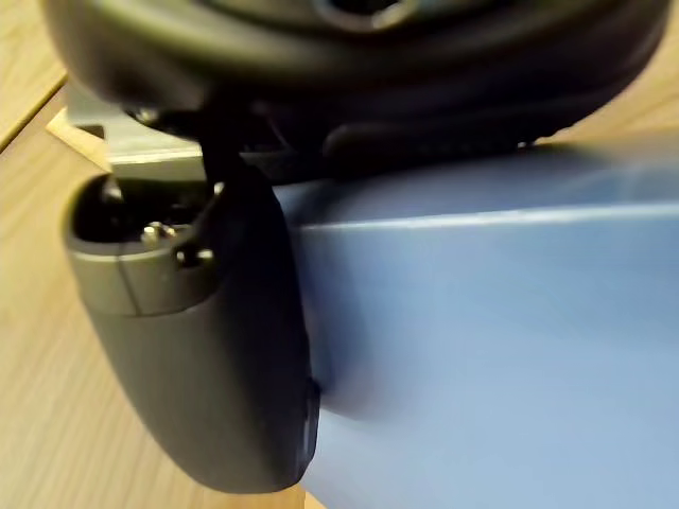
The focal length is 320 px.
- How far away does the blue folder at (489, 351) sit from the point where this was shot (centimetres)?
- 6.7 centimeters or so.
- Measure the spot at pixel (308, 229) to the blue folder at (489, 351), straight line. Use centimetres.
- Straight line: 4.6 centimeters.
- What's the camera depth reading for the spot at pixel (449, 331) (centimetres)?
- Its depth is about 6.8 centimeters.
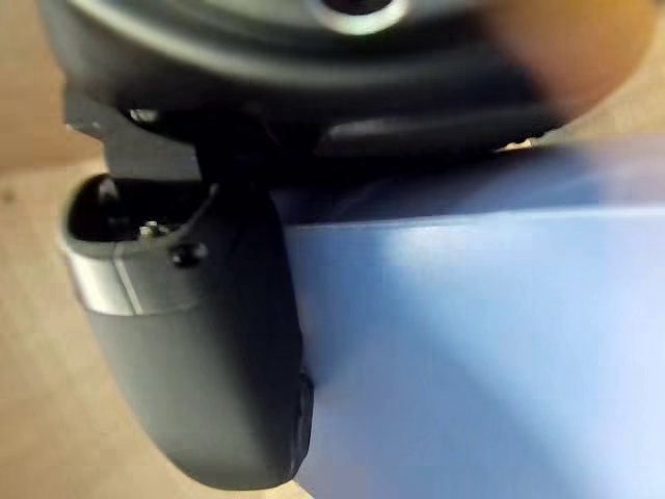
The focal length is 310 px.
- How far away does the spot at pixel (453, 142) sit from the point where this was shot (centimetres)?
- 6.2 centimeters or so.
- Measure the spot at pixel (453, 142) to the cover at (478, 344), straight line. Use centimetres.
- Straight line: 4.0 centimeters.
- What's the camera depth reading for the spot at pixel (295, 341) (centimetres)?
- Its depth is about 7.7 centimeters.
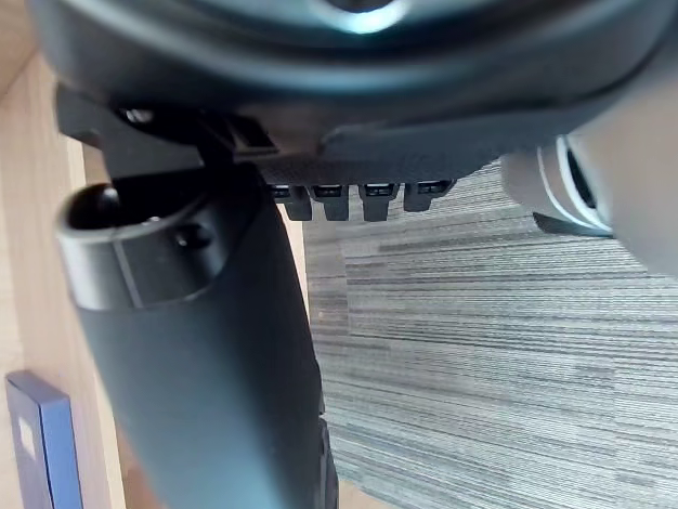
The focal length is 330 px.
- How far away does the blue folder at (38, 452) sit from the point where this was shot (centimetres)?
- 50.8 centimeters or so.
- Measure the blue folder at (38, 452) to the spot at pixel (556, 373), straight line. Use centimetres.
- Straight line: 85.2 centimeters.
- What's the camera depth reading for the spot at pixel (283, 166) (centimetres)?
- Its depth is about 7.1 centimeters.
